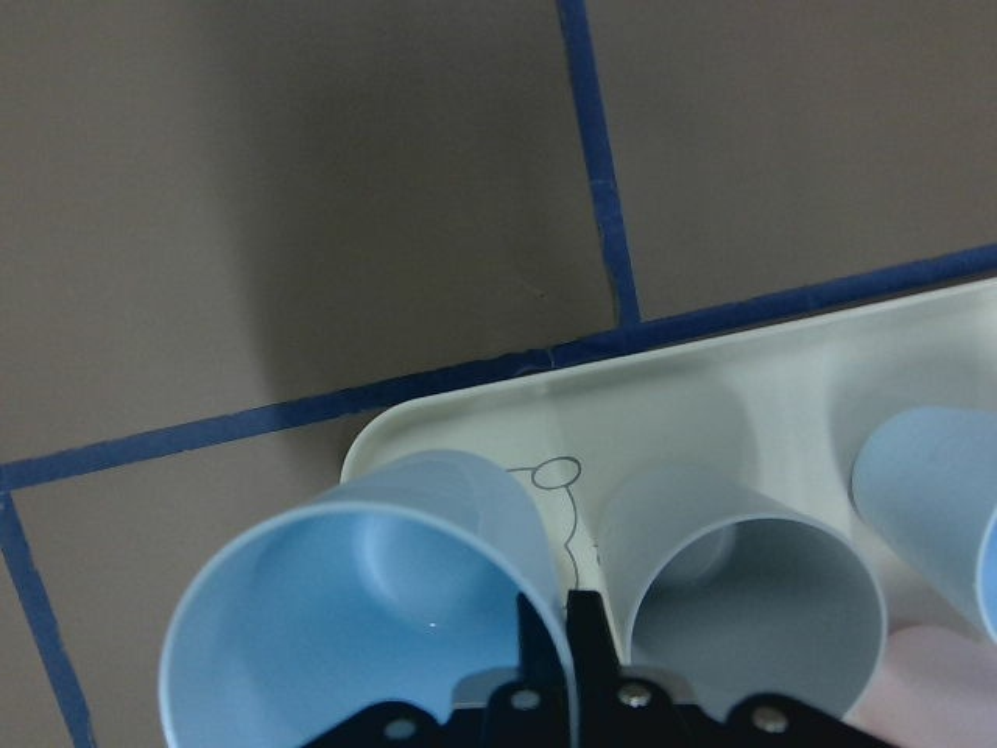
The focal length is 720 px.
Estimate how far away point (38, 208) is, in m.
0.238
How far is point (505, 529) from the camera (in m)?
0.166
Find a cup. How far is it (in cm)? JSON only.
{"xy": [739, 596], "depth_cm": 24.6}
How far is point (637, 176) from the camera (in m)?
0.258
